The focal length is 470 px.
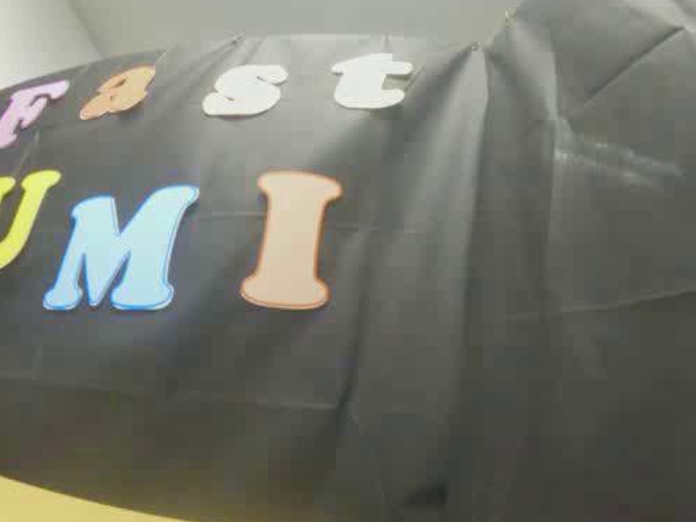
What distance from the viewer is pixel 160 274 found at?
0.779 m

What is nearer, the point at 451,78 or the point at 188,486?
the point at 188,486

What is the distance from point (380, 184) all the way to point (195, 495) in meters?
0.712

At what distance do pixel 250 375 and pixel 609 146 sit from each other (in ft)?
2.524

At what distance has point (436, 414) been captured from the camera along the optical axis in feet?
2.320

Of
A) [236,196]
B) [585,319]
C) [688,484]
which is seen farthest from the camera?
[236,196]

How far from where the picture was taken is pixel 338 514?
25.48 inches

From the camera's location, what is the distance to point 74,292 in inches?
29.33

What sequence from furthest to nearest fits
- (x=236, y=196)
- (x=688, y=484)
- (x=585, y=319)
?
(x=236, y=196) → (x=585, y=319) → (x=688, y=484)

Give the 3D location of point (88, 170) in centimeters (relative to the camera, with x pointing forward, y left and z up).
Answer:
(83.2, 51.7, 25.2)

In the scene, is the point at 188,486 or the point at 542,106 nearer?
the point at 188,486

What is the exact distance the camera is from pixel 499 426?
66.0 cm

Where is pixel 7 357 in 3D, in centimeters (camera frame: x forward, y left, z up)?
(66.8, 62.4, -13.2)

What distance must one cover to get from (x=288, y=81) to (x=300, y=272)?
52.2cm

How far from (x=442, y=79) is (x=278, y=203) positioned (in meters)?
0.487

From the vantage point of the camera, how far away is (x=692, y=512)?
0.412 m

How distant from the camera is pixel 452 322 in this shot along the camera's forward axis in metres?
0.761

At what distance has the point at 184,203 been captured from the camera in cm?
83.5

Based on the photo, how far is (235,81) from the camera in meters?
0.950

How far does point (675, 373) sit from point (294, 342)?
0.595 metres

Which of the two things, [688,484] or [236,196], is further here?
[236,196]

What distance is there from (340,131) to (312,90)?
14.8 cm

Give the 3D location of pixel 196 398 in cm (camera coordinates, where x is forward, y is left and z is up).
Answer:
(70.4, 25.2, -23.9)
